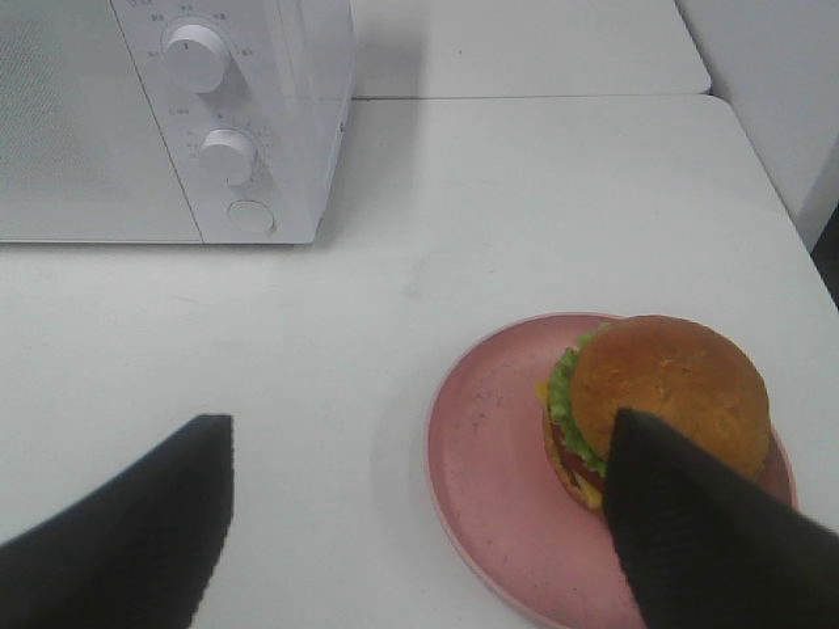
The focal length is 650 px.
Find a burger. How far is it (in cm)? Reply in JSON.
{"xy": [662, 392], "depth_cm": 32.6}
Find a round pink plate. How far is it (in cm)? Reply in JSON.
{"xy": [493, 460], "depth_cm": 41.4}
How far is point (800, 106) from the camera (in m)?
0.56
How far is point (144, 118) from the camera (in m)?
0.46
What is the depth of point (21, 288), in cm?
54.2
